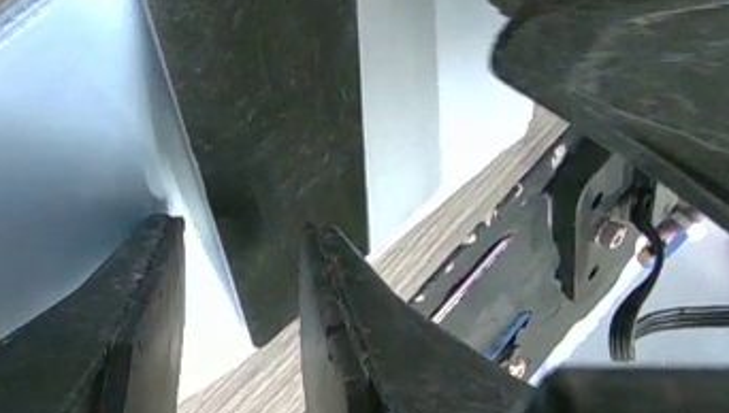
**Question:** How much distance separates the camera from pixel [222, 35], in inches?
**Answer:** 5 inches

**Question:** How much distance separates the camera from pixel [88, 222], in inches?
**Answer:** 5 inches

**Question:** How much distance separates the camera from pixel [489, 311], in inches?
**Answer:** 11 inches

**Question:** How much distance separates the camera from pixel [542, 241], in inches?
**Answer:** 12 inches

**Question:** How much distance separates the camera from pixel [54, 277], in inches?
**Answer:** 5 inches

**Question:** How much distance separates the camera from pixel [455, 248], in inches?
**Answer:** 10 inches

